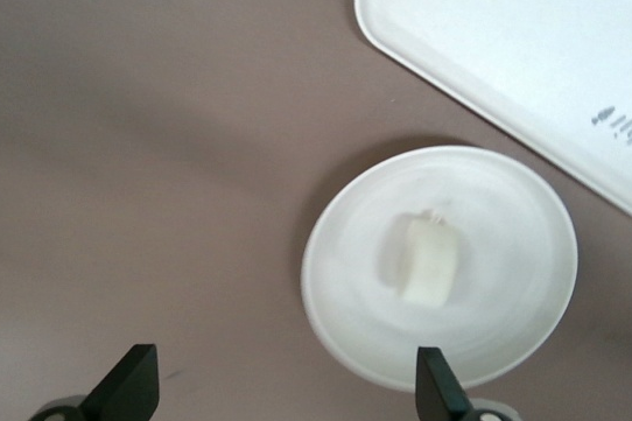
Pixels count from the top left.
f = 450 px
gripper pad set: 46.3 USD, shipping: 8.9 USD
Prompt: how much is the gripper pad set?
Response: 46.3 USD

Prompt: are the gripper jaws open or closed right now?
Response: Open

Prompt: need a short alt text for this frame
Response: Gripper above a tabletop with white dishware

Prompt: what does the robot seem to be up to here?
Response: Probably picking or placing a small object

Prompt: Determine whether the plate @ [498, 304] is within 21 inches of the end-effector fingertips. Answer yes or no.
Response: yes

